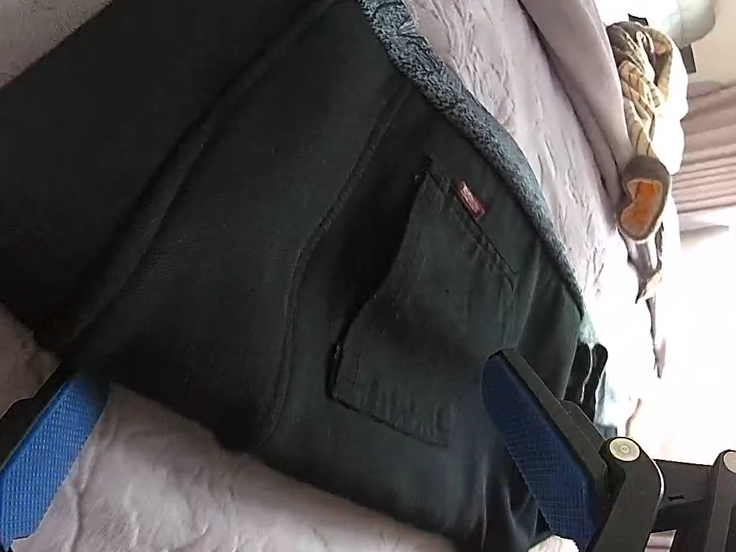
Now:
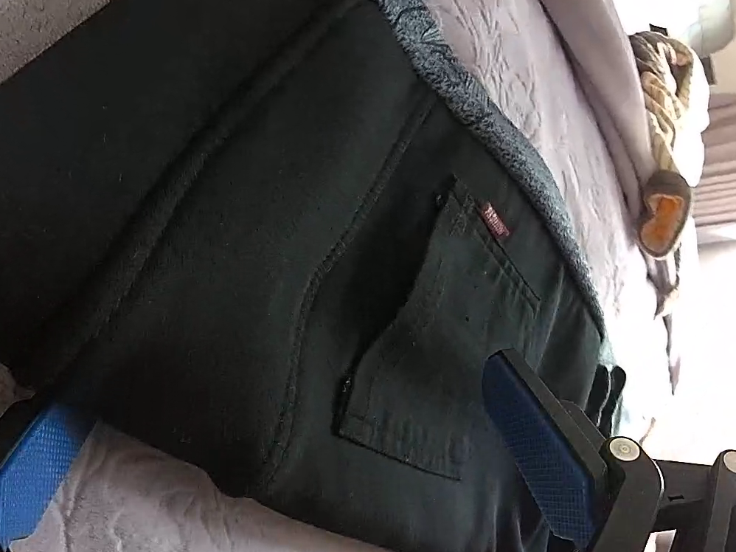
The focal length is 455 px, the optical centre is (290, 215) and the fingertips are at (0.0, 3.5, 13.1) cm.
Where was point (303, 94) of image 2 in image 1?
[285, 84]
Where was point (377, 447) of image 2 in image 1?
[367, 411]
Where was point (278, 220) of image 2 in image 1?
[264, 198]
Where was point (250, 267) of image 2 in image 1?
[240, 240]
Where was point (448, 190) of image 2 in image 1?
[424, 170]
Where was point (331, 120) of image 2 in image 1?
[311, 107]
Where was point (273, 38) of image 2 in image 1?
[257, 34]
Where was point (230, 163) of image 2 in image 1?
[220, 147]
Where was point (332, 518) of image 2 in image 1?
[329, 479]
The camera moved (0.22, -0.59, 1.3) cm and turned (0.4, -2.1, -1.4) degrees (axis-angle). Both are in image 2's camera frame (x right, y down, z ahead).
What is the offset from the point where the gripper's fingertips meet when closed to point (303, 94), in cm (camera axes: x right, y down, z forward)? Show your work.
In image 1: (285, 84)
Lens distortion: small
Without the rotation = (285, 84) rotated by (-0.4, 2.1, 1.4) degrees = (305, 88)
Parallax in y = 88 - 94 = -6 px, too small to triangulate
Depth ≈ 12.6 cm
Right of the camera = (x - centre x) * depth / focal length = (303 - 290) * 12.6 / 455 = 0.4 cm
Down from the camera = (y - centre y) * depth / focal length = (94 - 215) * 12.6 / 455 = -3.4 cm
Offset = (right, down, depth) - fingertips = (0.4, -3.4, 12.6) - (0.0, 3.5, 13.1) = (0.4, -6.9, -0.5) cm
Would closing now pinch that exact spot? no
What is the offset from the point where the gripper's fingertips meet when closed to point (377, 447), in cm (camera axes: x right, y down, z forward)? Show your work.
In image 1: (367, 411)
Lens distortion: too large to triangulate
Depth ≈ 13.5 cm
Right of the camera ≈ 2.9 cm
Down from the camera ≈ 7.7 cm
Offset = (right, down, depth) - fingertips = (2.9, 7.7, 13.5) - (0.0, 3.5, 13.1) = (2.9, 4.2, 0.4) cm
Would closing now pinch that exact spot? no
